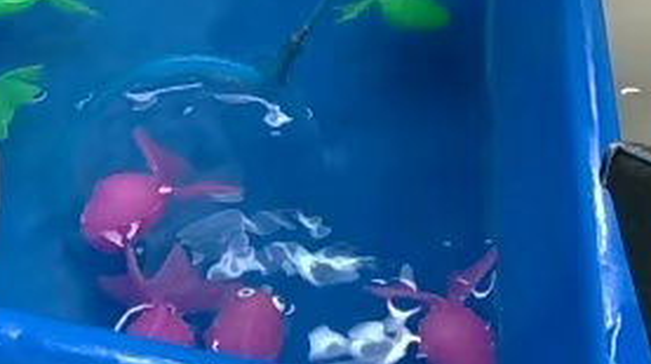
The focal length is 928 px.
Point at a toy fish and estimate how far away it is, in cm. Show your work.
Position in the image: (229, 311)
Edge pixels: (214, 318), (282, 327)
Span in the image = √((282 − 214)² + (327 − 318)²) = 69 px
Physical span ≈ 1.6 cm
Depth = focal length × physical span ÷ span in the image = 928 × 1.6 ÷ 69 = 21.5 cm
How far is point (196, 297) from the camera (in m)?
0.22
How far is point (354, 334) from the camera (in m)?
0.22
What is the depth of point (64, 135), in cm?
25.5
